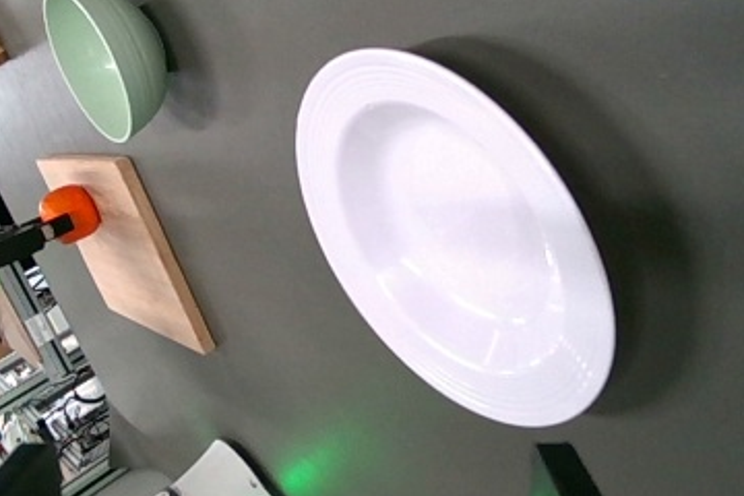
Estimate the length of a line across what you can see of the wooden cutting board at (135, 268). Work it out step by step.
Physical size ≈ 24.3 cm
Edge pixels: (81, 156), (169, 338)
Apparent size = √((169 − 81)² + (338 − 156)²) = 202 px
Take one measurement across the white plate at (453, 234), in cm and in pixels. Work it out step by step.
Physical size ≈ 21.1 cm
Edge pixels: (327, 67), (583, 409)
Apparent size = √((583 − 327)² + (409 − 67)²) = 427 px
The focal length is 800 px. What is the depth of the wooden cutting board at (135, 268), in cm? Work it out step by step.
Distance = focal length × physical size / apparent size = 800 × 24.3 / 202 = 96.2 cm
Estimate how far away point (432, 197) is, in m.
0.442
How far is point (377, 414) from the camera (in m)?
0.642
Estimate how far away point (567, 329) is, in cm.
37.3
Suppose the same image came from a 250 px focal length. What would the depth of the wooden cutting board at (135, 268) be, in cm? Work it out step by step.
Distance = focal length × physical size / apparent size = 250 × 24.3 / 202 = 30.1 cm
